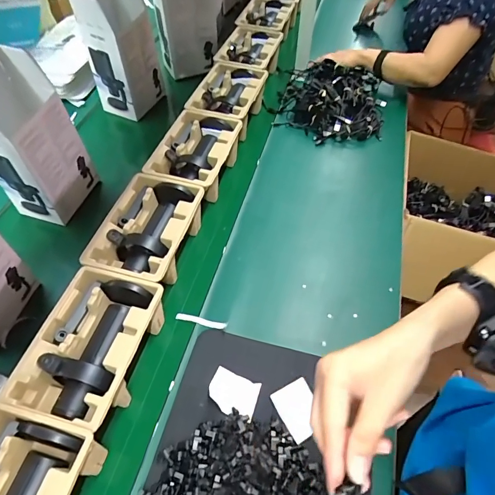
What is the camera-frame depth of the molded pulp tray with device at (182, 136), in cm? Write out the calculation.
Edges: (162, 139), (235, 160)
Real size across the view ~ 17.4 cm
Size in pixels = sqrt((235 - 162)**2 + (160 - 139)**2) = 76 px
Focal length ~ 370 px
Depth = focal length * real size / size in pixels = 370 * 17.4 / 76 = 84.7 cm
